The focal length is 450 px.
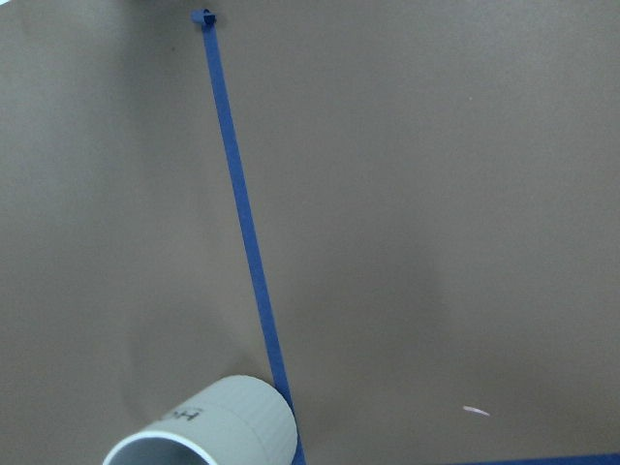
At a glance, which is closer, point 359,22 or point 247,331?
point 359,22

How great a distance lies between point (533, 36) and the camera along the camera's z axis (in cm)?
25.5

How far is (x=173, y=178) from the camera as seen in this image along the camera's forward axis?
12.69 inches

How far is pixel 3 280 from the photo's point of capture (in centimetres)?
37.0

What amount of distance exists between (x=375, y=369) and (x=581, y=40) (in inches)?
8.90

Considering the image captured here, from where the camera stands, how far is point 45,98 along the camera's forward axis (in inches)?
13.93

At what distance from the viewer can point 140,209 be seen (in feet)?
1.085

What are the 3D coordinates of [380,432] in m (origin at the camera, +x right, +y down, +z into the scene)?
(0.044, 0.128, 0.285)

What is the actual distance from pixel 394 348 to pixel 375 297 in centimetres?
3.3

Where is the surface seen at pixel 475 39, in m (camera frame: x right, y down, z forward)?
(0.097, -0.113, 0.264)

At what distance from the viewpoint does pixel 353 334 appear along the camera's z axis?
288 mm

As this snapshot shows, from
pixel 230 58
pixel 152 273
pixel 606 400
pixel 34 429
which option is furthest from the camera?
pixel 34 429

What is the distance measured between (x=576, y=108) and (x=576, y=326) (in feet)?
0.403

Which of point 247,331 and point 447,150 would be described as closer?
point 447,150

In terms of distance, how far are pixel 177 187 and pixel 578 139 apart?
0.256 meters

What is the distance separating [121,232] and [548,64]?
11.98 inches

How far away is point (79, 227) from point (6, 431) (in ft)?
0.622

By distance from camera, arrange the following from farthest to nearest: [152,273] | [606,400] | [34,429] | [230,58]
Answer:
1. [34,429]
2. [152,273]
3. [230,58]
4. [606,400]

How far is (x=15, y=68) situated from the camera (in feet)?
1.187

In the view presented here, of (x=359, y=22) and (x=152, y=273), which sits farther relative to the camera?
(x=152, y=273)

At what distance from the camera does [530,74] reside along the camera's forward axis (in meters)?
0.256

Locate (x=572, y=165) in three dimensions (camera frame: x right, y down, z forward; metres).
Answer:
(0.146, -0.037, 0.251)

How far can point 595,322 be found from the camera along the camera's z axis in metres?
0.250
